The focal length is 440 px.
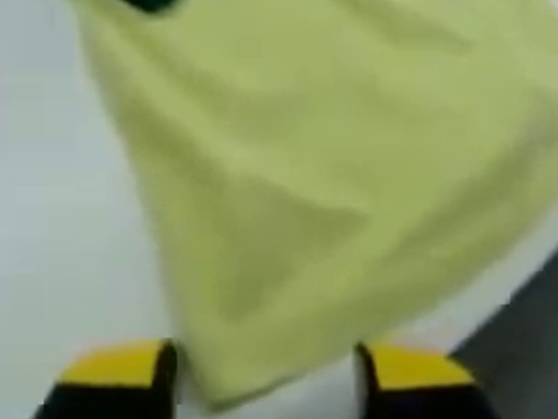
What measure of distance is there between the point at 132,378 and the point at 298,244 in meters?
0.07

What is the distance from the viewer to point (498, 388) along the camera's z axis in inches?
6.45

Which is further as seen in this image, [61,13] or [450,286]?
[450,286]

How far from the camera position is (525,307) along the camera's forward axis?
184 millimetres

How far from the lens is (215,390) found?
0.13m

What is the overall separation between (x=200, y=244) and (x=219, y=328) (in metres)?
0.03

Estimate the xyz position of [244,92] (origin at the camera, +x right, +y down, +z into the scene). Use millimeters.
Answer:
(-13, -43, 159)

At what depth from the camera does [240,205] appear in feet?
0.47

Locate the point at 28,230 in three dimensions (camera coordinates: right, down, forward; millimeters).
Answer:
(-78, 8, 122)

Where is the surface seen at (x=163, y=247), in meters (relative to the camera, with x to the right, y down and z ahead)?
(-0.036, 0.012, 0.134)

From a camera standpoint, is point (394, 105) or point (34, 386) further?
point (394, 105)

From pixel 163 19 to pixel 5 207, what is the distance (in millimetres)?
93

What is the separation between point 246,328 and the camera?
13.5 cm

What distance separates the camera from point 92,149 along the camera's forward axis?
13.7 cm

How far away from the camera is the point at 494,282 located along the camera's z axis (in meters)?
0.18

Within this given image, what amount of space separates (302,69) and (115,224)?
0.312ft

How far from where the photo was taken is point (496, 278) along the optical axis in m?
0.18

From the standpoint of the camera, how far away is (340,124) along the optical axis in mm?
170

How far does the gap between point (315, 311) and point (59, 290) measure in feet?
0.27

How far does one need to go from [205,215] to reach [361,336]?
68 mm

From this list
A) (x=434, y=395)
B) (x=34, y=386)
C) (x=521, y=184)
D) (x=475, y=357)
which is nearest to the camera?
(x=434, y=395)

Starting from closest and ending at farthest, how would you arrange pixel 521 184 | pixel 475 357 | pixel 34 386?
1. pixel 34 386
2. pixel 475 357
3. pixel 521 184

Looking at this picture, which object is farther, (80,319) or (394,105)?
(394,105)
